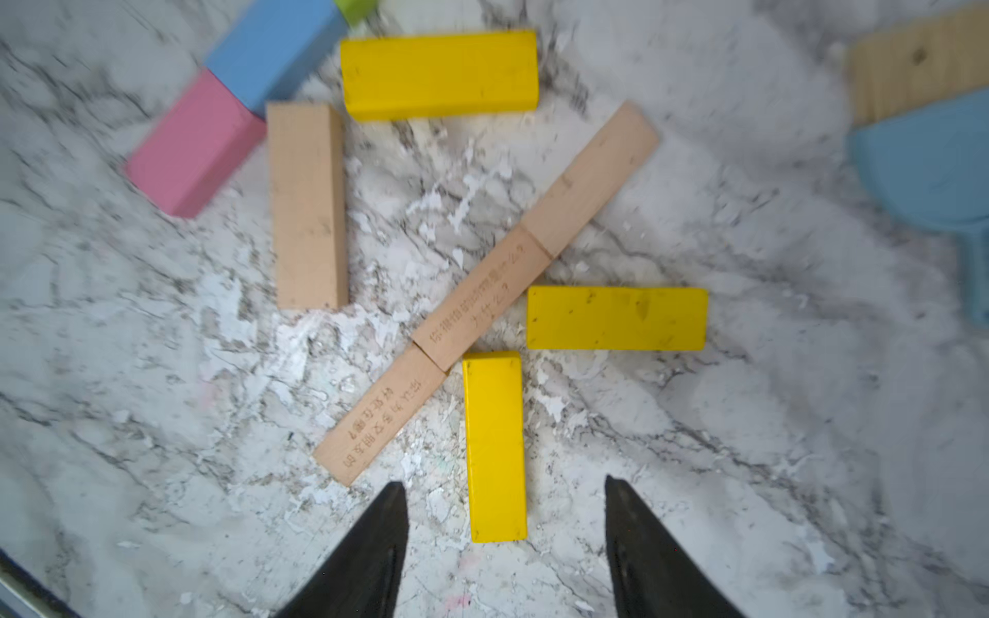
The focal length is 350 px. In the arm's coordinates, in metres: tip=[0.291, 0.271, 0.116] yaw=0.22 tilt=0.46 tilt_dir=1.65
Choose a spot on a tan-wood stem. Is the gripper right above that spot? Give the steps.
Tan-wood stem: pixel (485, 293)
Spot straight below the gripper: (487, 411)
Error right in the image ≈ -0.002 m
Error up in the image ≈ 0.056 m
Image right, in the arm's axes = (cos(yaw), sin(yaw)) = (cos(0.22), sin(0.22)) = (0.976, 0.218)
Image up, in the arm's axes = (-sin(yaw), cos(yaw)) = (-0.218, 0.976)
Move = error right · image right + error up · image up = -0.002 · (0.976, 0.218) + 0.056 · (-0.218, 0.976) = (-0.014, 0.054) m
Target = tip + move = (0.291, 0.271) + (-0.014, 0.054) = (0.277, 0.325) m
Distance to move = √((-0.014)² + 0.054²) = 0.056 m
Lined up (within 0.02 m)? 0.056 ≥ 0.02, so no
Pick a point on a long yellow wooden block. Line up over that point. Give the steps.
Long yellow wooden block: pixel (495, 444)
Spot straight below the gripper: (487, 411)
Error right in the image ≈ 0.005 m
Error up in the image ≈ -0.016 m
Image right, in the arm's axes = (cos(yaw), sin(yaw)) = (cos(0.22), sin(0.22)) = (0.976, 0.218)
Image up, in the arm's axes = (-sin(yaw), cos(yaw)) = (-0.218, 0.976)
Move = error right · image right + error up · image up = 0.005 · (0.976, 0.218) + (-0.016) · (-0.218, 0.976) = (0.008, -0.015) m
Target = tip + move = (0.291, 0.271) + (0.008, -0.015) = (0.299, 0.256) m
Distance to move = √(0.008² + (-0.015)²) = 0.017 m
Lined up before moving (within 0.02 m)? 0.017 < 0.02, so yes
